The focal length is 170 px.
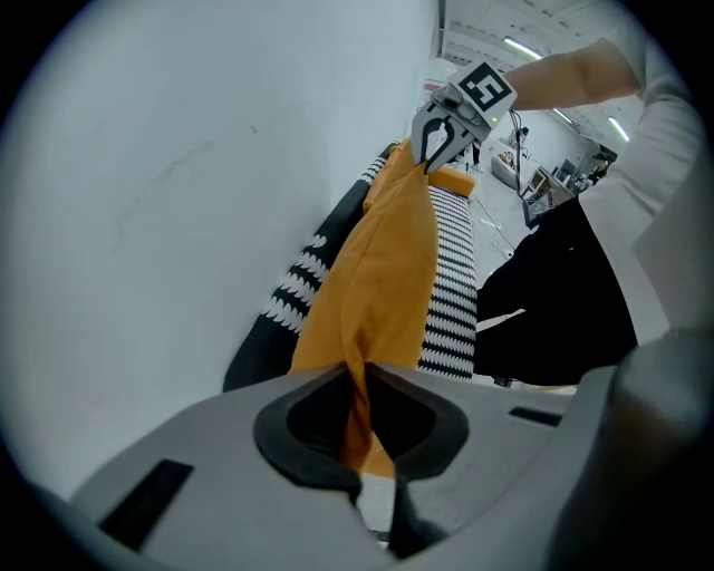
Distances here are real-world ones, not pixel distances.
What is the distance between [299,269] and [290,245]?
0.06 metres

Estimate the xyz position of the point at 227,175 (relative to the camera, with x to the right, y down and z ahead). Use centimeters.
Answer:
(-16.2, -13.6, 16.0)

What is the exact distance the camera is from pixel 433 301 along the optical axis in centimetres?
64.8

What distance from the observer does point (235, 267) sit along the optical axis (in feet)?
0.74

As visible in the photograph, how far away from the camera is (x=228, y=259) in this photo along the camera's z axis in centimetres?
20.9

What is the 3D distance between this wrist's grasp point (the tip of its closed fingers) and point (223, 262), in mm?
231

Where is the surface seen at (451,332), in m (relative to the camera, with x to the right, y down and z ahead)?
(0.377, 0.196, 0.595)

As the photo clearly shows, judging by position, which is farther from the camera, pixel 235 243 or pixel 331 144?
pixel 331 144

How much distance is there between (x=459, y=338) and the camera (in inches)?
23.07

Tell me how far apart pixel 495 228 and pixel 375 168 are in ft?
6.01

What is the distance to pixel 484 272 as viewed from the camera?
1250 mm

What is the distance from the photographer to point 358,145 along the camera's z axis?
1.596 ft

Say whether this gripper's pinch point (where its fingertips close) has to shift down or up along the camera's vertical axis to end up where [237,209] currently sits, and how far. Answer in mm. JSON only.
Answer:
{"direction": "up", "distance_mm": 157}

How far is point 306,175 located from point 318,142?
86mm

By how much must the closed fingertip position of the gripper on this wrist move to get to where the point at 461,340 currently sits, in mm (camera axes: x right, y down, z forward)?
(411, 175, 472)

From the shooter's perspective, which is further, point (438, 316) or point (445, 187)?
point (445, 187)

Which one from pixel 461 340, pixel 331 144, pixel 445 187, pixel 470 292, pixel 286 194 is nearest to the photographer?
pixel 286 194

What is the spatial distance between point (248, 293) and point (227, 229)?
12.2 centimetres

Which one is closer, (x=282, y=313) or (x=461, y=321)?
(x=282, y=313)

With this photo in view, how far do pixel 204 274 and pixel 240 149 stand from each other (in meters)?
0.17

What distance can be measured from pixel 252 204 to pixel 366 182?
0.50 meters

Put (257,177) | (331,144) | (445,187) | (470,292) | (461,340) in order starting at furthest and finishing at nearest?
(445,187)
(470,292)
(461,340)
(331,144)
(257,177)

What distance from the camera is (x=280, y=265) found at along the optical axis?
1.107ft

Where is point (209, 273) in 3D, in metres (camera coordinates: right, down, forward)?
(-0.195, -0.012, 0.183)

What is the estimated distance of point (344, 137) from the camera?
38.6 cm

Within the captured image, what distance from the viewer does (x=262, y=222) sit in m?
0.25

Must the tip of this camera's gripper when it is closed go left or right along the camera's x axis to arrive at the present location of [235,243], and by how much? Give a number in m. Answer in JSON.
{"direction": "left", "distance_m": 0.183}
